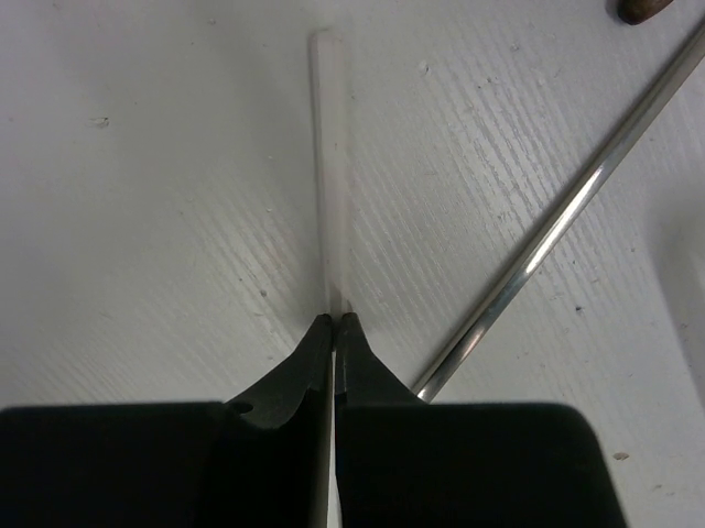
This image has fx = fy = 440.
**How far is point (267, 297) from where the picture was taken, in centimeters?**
14.8 cm

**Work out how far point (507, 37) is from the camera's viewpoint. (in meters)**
0.118 m

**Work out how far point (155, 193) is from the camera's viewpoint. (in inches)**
5.3 in

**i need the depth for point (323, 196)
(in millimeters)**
135 mm

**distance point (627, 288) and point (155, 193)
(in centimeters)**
15.7 cm

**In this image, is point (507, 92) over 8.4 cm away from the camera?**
yes

